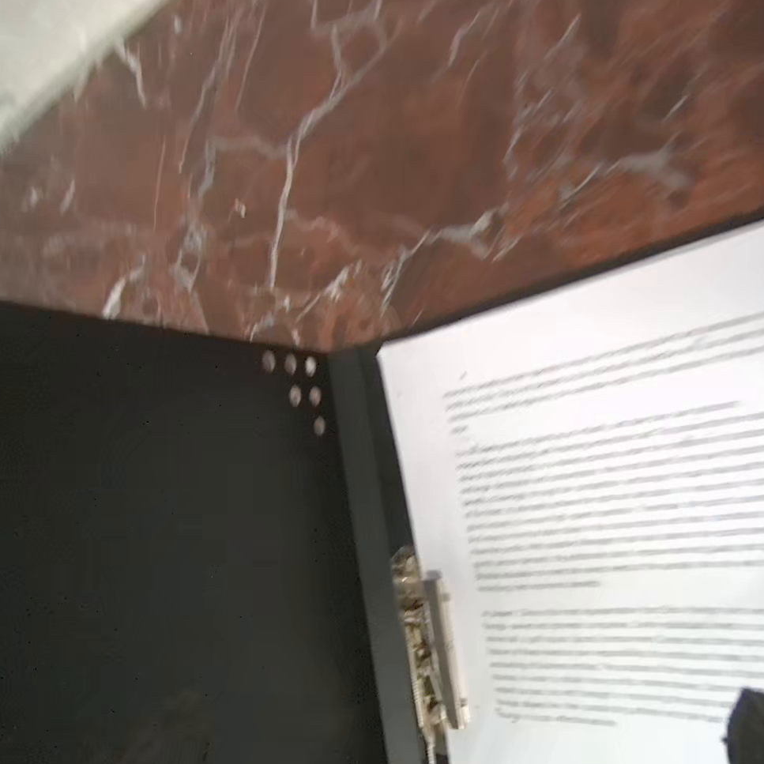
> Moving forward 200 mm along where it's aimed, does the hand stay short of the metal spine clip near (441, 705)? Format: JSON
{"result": false}
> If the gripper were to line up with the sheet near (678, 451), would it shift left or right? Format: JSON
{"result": "right"}
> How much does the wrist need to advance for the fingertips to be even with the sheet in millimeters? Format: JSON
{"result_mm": 121}
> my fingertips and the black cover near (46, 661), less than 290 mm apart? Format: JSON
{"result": true}
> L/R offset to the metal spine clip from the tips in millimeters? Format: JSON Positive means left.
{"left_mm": 8}
